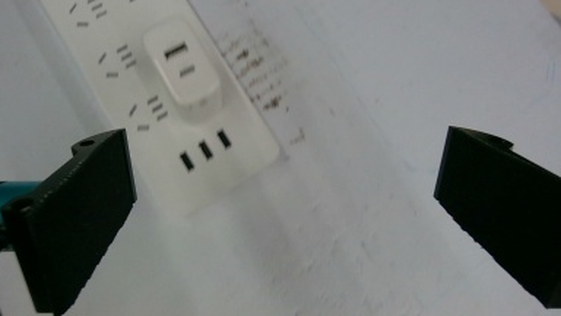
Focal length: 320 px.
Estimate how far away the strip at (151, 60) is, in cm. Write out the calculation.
Actual size: about 8.5 cm
Opposite edges: (96, 95), (204, 28)
Size in pixels = sqrt((204 - 96)^2 + (95 - 28)^2) = 127 px
Distance = focal length * actual size / size in pixels = 320 * 8.5 / 127 = 21.4 cm
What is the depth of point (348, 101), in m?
0.253
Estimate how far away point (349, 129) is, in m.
0.249
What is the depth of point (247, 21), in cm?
25.6
